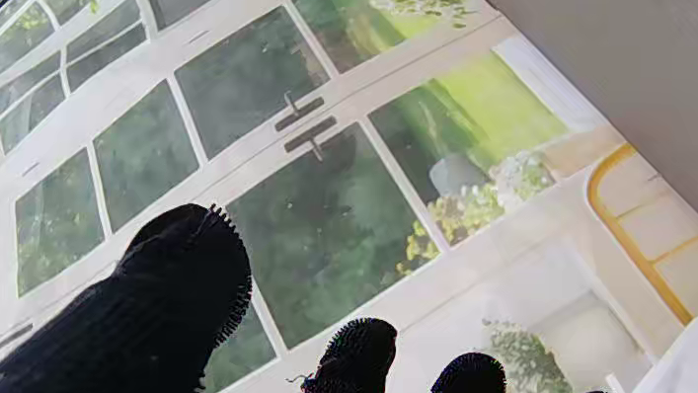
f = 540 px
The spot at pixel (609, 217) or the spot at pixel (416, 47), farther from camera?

the spot at pixel (416, 47)

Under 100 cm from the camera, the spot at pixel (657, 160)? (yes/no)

yes

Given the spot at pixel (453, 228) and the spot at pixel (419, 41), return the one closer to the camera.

the spot at pixel (453, 228)

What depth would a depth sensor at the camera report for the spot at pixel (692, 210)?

48.2 cm

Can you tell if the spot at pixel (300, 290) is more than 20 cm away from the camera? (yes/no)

yes

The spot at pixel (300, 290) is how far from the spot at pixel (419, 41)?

33.3 cm

